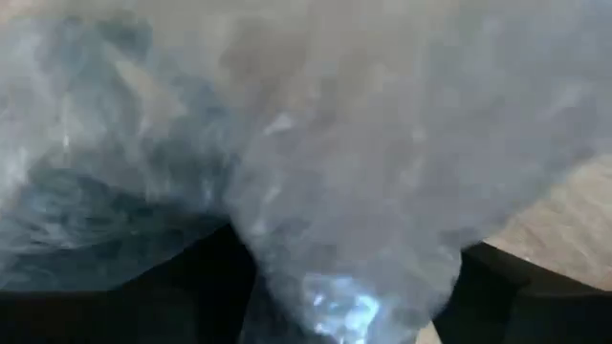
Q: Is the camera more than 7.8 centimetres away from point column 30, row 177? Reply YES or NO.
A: YES
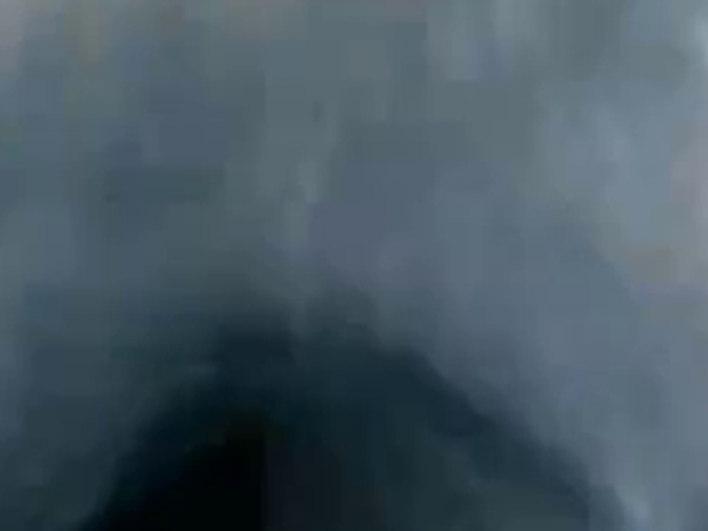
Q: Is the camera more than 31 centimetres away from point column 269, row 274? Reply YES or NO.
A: NO
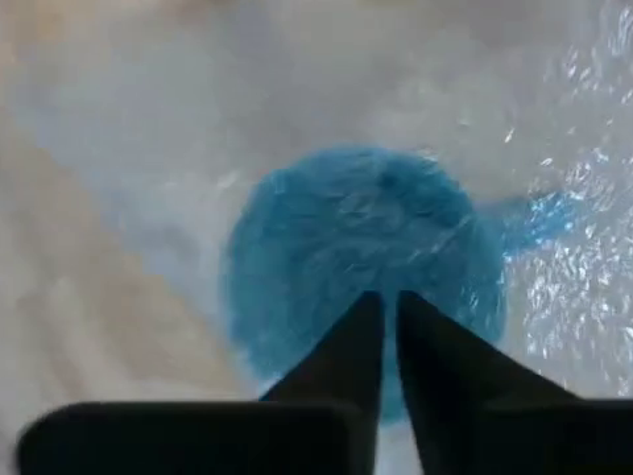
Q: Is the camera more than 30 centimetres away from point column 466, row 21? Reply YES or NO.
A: NO
